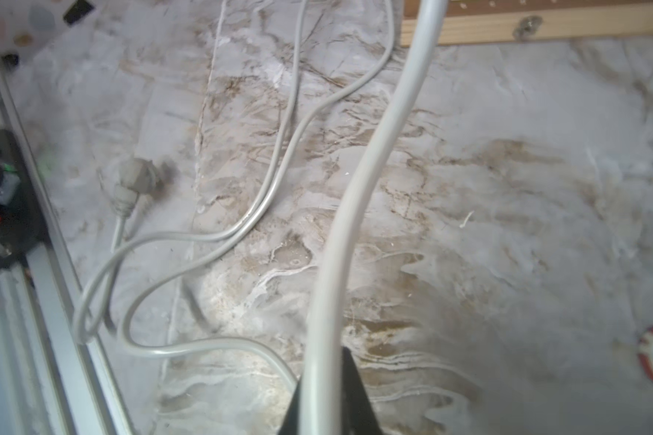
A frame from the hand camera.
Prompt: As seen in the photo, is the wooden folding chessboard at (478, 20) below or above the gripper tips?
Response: Above.

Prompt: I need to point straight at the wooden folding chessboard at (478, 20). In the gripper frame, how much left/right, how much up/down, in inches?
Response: Right by 5.6 inches; up by 5.6 inches.

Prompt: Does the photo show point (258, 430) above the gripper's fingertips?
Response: No.

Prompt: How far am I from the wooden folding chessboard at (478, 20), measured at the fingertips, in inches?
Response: About 12.2 inches.

